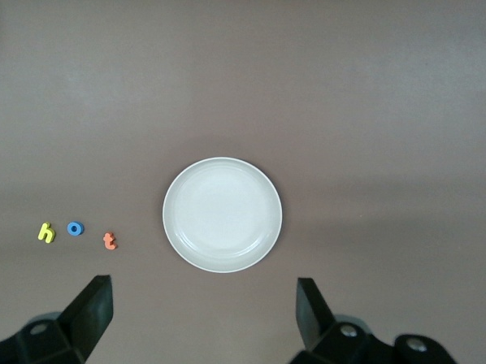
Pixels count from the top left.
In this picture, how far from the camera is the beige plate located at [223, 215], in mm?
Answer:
542mm
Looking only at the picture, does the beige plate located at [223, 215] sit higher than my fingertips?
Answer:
Yes
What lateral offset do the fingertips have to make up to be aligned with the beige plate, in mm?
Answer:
Right: 6mm
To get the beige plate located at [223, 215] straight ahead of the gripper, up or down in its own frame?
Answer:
Down
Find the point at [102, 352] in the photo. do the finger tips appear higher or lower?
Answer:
Higher
